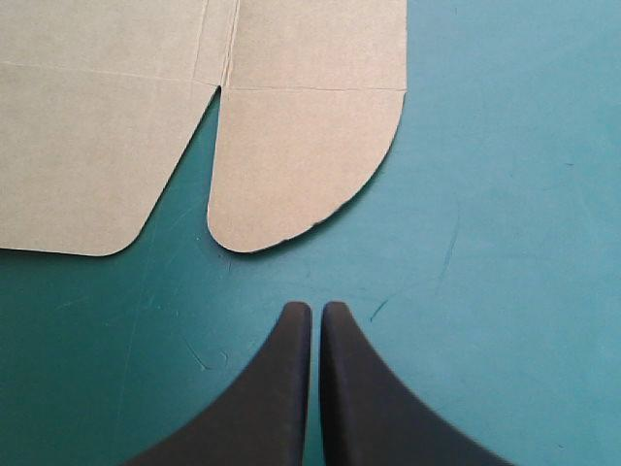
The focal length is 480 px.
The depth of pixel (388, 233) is 22.5 cm.
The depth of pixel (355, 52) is 26.1 cm.
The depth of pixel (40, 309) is 22.3 cm.
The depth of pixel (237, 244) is 22.6 cm.
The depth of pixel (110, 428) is 20.3 cm.
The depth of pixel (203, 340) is 21.3 cm.
